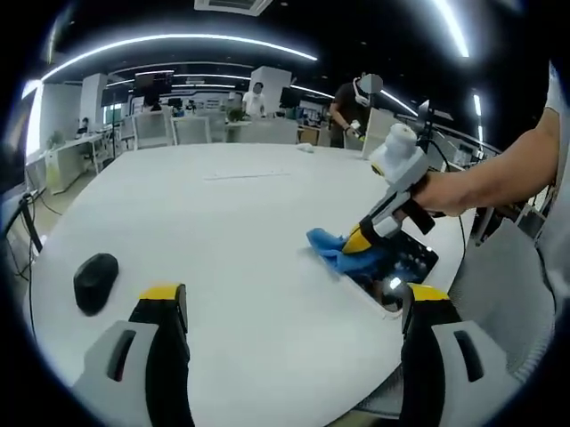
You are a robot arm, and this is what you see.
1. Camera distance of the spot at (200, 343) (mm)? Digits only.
152
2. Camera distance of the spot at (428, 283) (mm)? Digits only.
277
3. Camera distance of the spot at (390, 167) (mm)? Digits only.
226
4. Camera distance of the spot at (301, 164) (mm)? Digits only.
923
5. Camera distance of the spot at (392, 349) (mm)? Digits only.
170
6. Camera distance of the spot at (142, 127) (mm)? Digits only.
1314
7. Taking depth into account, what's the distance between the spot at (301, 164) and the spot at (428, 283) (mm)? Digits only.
784
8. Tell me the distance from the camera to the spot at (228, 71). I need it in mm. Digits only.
3872
